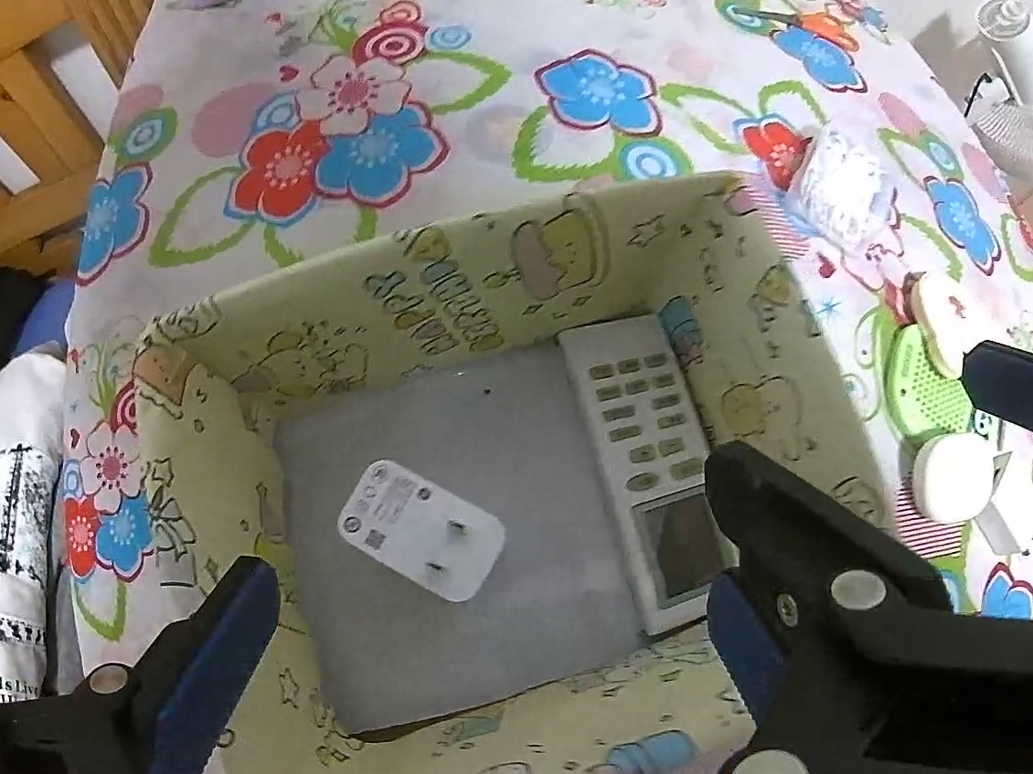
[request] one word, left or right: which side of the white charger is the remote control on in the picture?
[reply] Right
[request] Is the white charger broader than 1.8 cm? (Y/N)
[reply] Y
